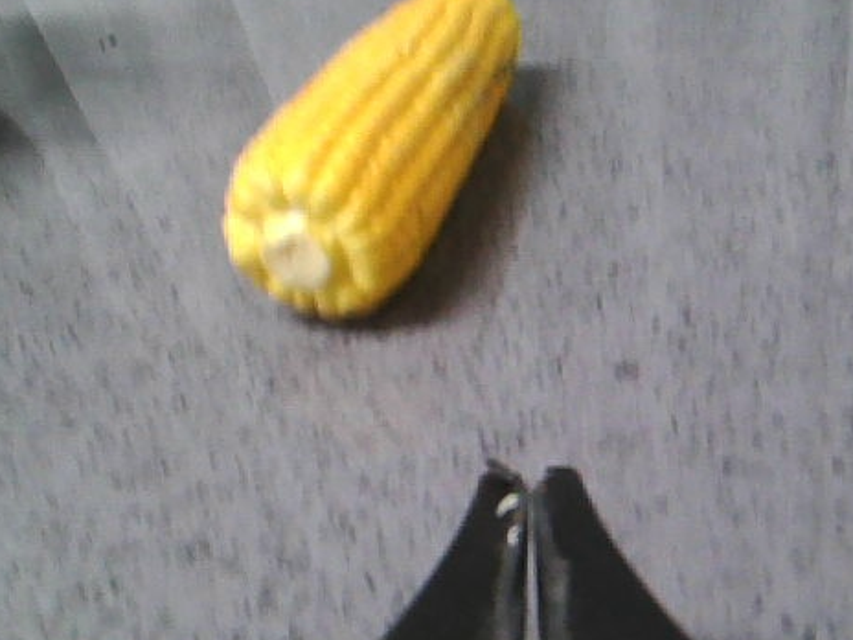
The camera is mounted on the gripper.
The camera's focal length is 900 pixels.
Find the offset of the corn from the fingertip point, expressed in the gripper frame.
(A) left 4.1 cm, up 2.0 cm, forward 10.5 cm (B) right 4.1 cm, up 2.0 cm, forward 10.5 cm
A
